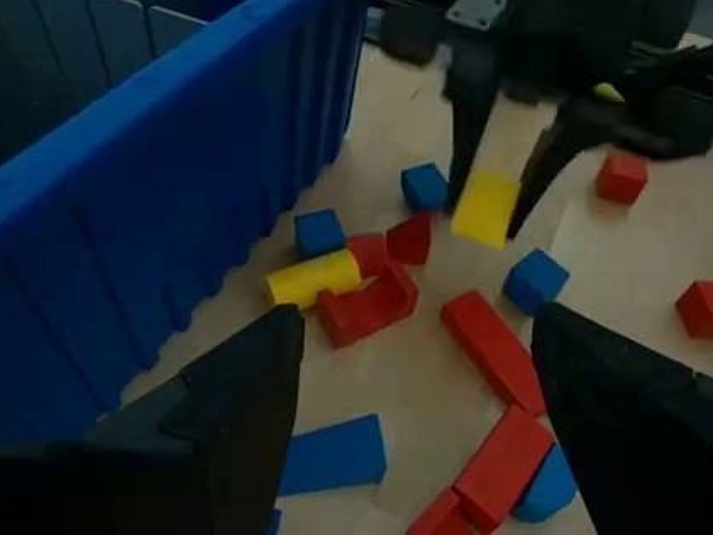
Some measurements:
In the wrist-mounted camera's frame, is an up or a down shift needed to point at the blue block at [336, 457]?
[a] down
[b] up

a

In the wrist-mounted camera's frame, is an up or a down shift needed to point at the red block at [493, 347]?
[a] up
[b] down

b

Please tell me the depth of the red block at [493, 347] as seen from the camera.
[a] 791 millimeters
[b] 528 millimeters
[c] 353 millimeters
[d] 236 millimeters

c

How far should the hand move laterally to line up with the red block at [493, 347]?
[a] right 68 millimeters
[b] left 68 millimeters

a

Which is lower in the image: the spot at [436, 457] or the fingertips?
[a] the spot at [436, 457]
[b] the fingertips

a

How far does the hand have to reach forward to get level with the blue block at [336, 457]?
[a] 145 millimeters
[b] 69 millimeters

a

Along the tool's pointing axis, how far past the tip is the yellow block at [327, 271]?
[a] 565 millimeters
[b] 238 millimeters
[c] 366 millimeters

b

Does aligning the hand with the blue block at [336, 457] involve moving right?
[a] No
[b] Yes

a

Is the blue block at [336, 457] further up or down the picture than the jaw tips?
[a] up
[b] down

b

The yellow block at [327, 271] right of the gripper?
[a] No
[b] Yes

a

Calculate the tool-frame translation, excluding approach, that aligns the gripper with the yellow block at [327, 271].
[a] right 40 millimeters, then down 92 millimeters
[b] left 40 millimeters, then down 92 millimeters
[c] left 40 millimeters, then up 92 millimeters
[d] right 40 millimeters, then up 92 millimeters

b

